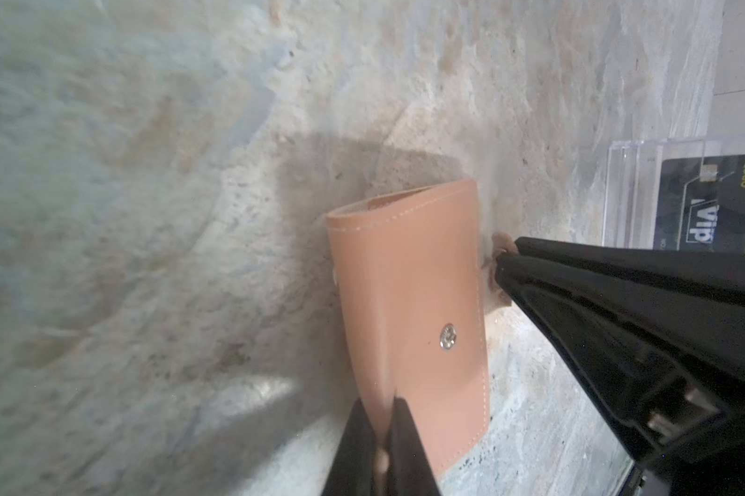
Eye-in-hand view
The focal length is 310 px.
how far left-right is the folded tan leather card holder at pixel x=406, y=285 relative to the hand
9 mm to the right, roughly.
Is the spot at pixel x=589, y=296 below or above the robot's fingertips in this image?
In the image, the spot at pixel x=589, y=296 is above the robot's fingertips.
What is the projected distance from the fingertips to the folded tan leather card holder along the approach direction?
Roughly 16 mm.
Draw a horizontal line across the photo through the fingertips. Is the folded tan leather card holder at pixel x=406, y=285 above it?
Yes.
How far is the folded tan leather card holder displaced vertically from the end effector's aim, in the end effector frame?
Should be 31 mm up.
